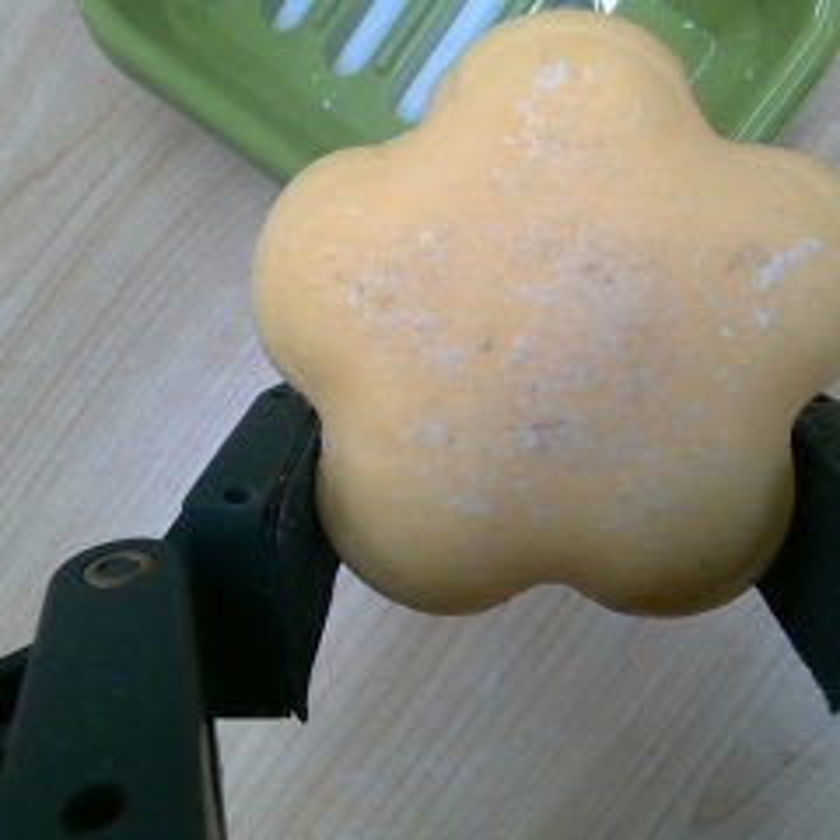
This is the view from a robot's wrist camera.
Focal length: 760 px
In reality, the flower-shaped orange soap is 2 inches wide.
